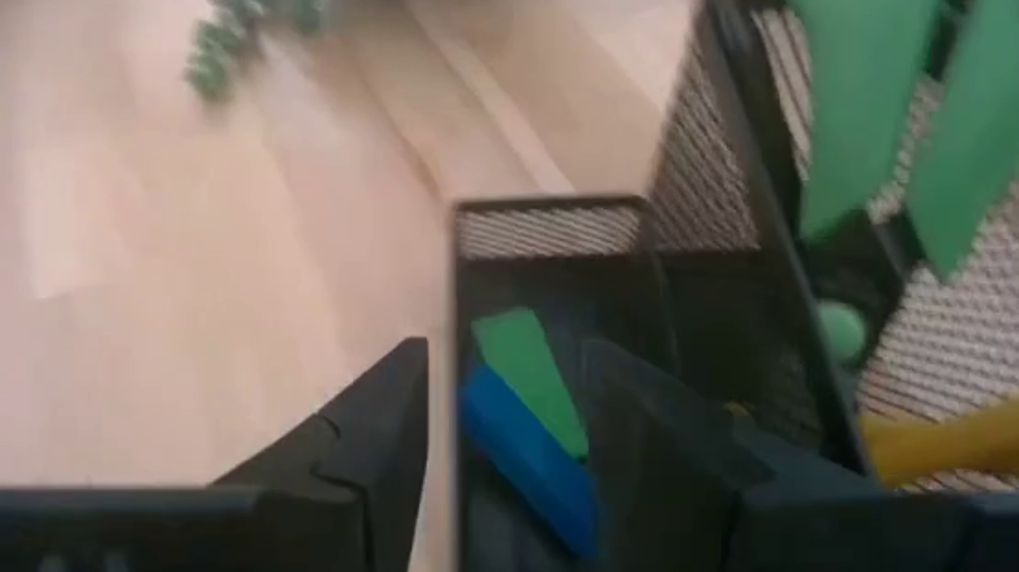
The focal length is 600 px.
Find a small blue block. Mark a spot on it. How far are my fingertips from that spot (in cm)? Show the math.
Where the fingertips would meet: pixel (511, 377), depth: about 10.9 cm
Small blue block: pixel (532, 460), depth: about 14.4 cm
Ahead = object depth - fingertip depth = 14.4 - 10.9 = 3.5 cm
Right of the fingertips: about 0.8 cm
Down from the fingertips: about 2.6 cm
Total distance = sqrt(ahead^2 + right^2 + down^2) = sqrt(3.5^2 + 0.8^2 + 2.6^2) = 4.4 cm
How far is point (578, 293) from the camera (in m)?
0.187
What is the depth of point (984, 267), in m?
0.184
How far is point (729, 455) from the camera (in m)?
0.067
